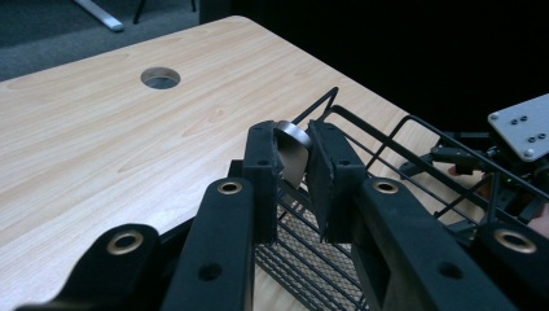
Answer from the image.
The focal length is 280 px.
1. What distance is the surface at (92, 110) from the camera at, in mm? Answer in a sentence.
From where the picture was taken, the surface at (92, 110) is about 309 millimeters away.
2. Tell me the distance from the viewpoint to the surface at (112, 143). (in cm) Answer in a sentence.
The surface at (112, 143) sits 28.7 centimeters from the camera.
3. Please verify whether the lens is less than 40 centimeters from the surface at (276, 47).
No
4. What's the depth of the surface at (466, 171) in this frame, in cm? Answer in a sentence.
From where the picture was taken, the surface at (466, 171) is about 31.8 centimeters away.
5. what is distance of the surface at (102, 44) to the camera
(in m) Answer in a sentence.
The range from the camera to the surface at (102, 44) is 1.447 meters.
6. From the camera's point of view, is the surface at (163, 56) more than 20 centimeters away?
Yes
